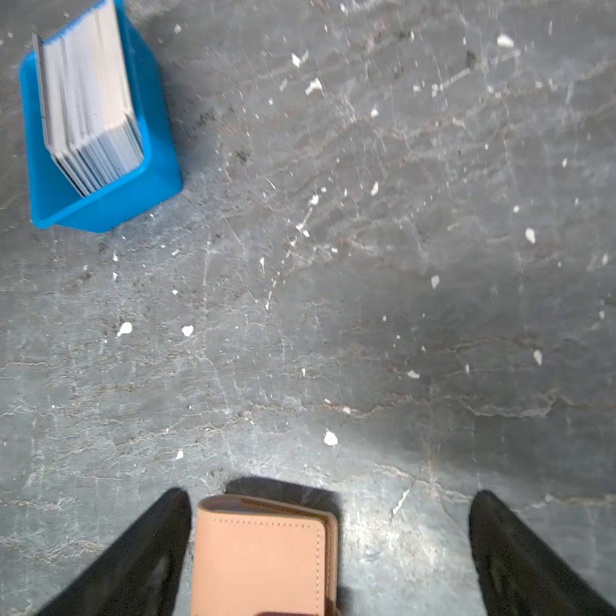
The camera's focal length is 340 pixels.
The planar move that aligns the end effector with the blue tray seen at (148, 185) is 11.3 cm to the left and 5.5 cm up.
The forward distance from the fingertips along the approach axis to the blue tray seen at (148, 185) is 16.7 cm.
